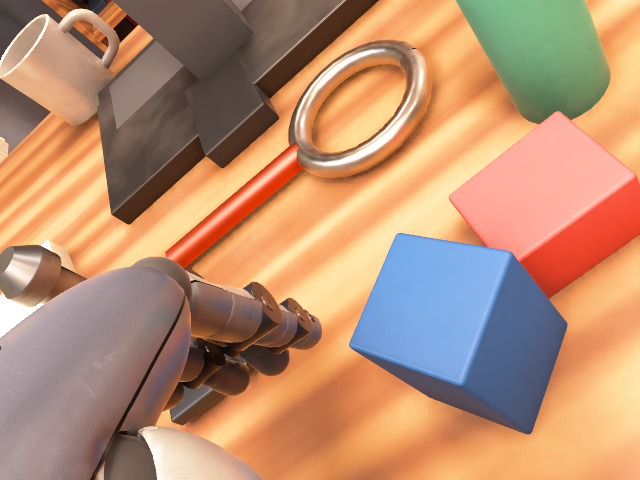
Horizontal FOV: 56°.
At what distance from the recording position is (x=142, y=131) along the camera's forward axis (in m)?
0.53

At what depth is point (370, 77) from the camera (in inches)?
16.06

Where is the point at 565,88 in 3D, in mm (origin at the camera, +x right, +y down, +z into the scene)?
(116, -71, 282)

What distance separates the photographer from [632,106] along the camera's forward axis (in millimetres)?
283

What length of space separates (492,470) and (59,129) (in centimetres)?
63.1

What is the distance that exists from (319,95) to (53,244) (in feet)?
0.93

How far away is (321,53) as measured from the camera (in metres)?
0.46

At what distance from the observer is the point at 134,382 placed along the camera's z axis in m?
0.10

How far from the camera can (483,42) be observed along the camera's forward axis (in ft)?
0.90

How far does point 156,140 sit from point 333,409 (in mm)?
300

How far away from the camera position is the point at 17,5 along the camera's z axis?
232.4 centimetres

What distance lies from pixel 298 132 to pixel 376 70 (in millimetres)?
69

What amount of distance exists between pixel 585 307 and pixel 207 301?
0.17m

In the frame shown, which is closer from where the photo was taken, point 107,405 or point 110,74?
point 107,405

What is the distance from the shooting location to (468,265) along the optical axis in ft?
0.69

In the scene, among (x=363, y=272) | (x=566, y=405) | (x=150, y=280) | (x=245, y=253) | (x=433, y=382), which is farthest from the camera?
(x=245, y=253)

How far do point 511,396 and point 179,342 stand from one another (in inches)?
5.73

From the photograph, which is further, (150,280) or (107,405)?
(150,280)

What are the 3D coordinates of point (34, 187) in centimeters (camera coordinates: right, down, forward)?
(-31.5, -5.8, 66.2)

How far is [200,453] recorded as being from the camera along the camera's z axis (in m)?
0.10

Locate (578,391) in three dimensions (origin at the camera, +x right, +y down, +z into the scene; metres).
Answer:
(0.103, 0.060, 0.238)

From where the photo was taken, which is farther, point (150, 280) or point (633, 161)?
point (633, 161)

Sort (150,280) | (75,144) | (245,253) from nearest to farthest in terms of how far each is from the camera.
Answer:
1. (150,280)
2. (245,253)
3. (75,144)
